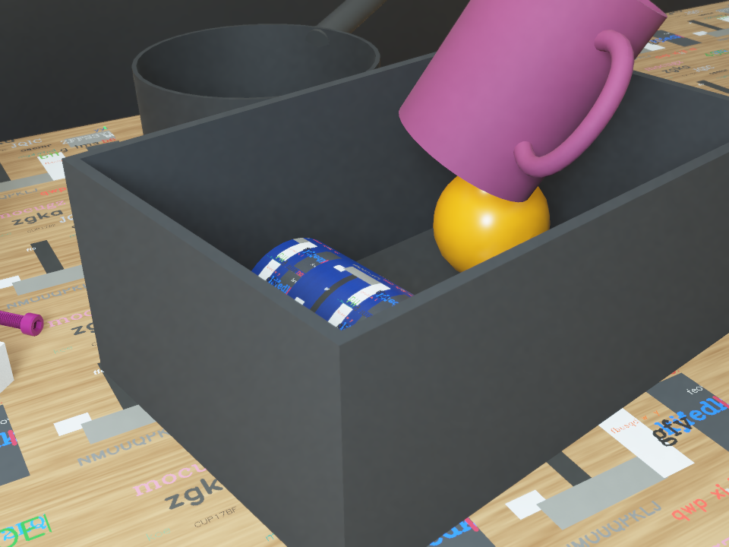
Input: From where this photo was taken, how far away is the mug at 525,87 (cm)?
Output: 43.7 cm
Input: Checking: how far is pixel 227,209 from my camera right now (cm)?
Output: 48.7 cm
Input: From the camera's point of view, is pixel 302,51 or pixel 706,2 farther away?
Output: Pixel 706,2
